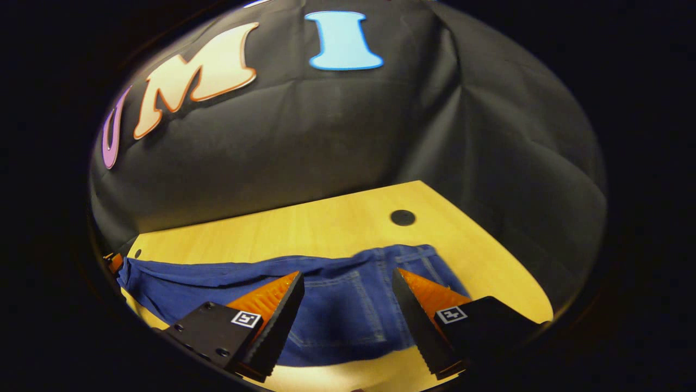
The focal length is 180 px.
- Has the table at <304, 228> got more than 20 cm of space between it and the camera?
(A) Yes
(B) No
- (A) Yes
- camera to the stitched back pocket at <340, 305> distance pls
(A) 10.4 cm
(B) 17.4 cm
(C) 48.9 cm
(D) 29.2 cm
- (B) 17.4 cm
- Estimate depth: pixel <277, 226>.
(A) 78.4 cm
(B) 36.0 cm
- (B) 36.0 cm
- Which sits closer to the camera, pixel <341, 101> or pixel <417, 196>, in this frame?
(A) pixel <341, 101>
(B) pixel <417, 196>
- (A) pixel <341, 101>
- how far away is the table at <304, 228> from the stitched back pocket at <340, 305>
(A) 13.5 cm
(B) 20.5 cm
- (B) 20.5 cm
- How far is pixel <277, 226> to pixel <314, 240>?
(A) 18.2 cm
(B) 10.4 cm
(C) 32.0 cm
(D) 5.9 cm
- (B) 10.4 cm
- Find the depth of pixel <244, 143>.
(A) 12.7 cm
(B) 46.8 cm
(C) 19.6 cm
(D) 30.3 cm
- (D) 30.3 cm
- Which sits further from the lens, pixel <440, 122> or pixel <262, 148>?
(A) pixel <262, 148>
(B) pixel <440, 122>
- (B) pixel <440, 122>
